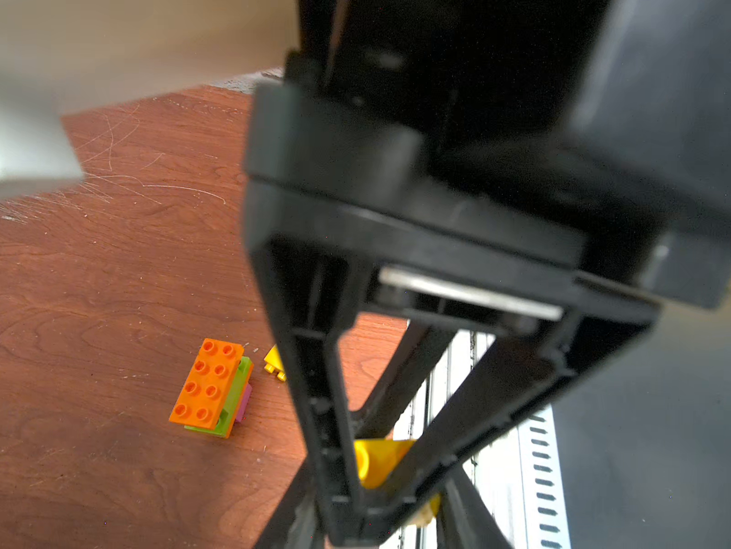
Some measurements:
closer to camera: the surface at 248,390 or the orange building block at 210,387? orange building block at 210,387
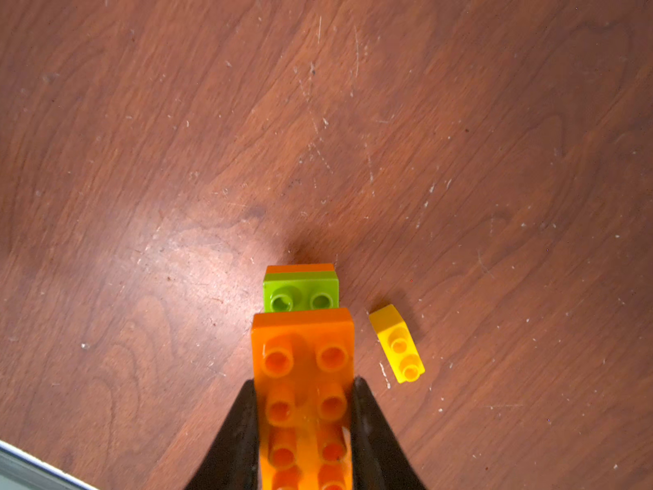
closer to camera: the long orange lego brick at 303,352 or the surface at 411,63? long orange lego brick at 303,352
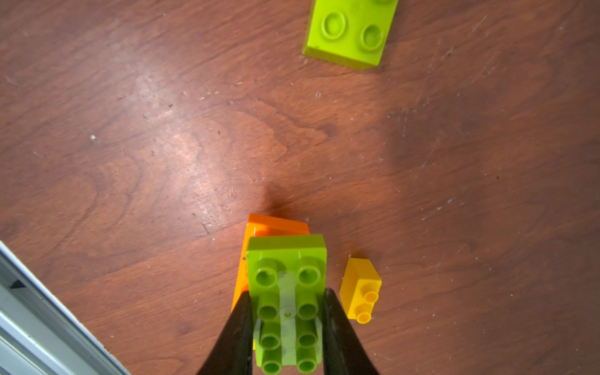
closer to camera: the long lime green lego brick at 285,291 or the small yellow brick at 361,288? long lime green lego brick
